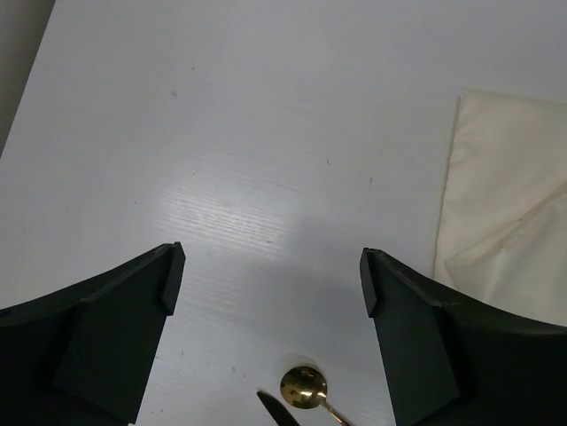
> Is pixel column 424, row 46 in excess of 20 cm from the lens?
yes
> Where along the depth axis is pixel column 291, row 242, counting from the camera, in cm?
33.4 cm
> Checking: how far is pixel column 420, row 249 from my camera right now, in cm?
32.8 cm
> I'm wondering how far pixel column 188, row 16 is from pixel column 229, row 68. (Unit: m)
0.072 m
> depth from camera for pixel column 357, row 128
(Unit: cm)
34.0 cm
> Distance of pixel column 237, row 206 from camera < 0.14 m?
no
